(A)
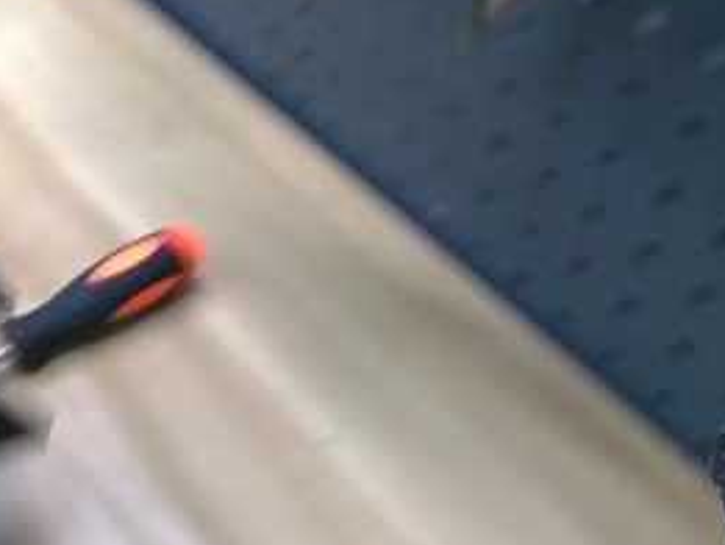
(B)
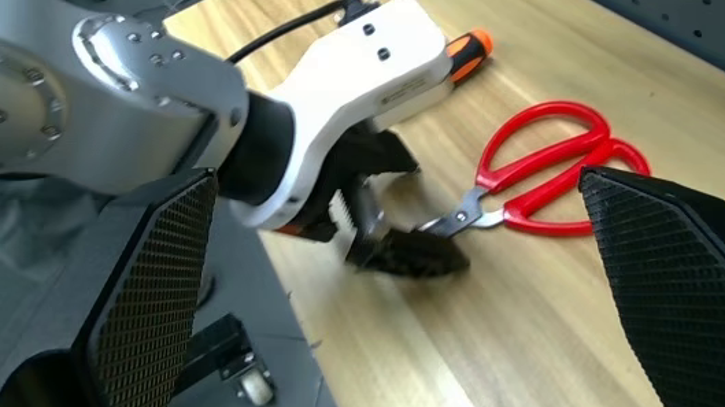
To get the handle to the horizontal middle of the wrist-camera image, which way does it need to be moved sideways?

Left.

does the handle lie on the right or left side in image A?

Left.

